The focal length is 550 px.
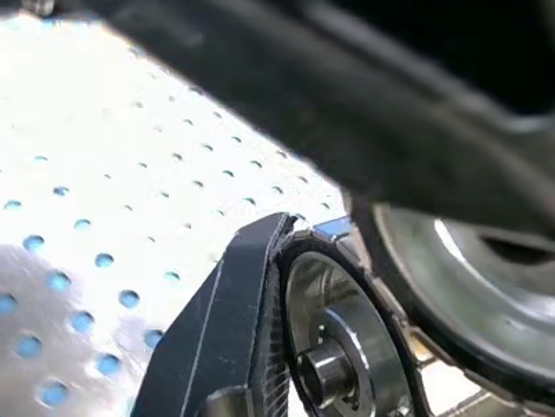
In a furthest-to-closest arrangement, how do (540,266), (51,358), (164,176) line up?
(164,176) > (51,358) > (540,266)

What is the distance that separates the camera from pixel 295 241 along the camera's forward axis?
0.081 meters

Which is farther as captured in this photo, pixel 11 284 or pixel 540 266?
pixel 11 284

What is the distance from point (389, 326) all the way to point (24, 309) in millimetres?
121

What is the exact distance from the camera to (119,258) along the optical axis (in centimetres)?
17.6

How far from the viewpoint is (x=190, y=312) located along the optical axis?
0.230 ft

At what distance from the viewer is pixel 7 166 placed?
0.593ft

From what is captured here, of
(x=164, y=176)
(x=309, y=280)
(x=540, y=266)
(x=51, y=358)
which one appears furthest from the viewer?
(x=164, y=176)

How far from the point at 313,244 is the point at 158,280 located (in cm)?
10.9

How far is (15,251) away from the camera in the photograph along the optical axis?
165 mm

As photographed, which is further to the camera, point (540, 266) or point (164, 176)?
point (164, 176)

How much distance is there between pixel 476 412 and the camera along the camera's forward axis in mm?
66

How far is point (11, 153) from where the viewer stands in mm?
184

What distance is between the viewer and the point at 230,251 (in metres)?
0.081

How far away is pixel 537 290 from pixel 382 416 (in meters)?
0.028

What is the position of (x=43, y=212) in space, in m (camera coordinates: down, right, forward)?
(0.001, -0.073, 0.176)

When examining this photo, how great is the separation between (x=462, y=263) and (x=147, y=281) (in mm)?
128

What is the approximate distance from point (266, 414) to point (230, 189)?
15.3 centimetres

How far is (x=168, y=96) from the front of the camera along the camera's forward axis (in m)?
0.231

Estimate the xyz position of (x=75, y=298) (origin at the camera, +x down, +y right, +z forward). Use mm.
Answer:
(26, -58, 162)

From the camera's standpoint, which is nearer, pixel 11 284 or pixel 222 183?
pixel 11 284

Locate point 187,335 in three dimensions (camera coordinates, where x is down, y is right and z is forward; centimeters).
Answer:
(1.5, -1.1, 6.7)
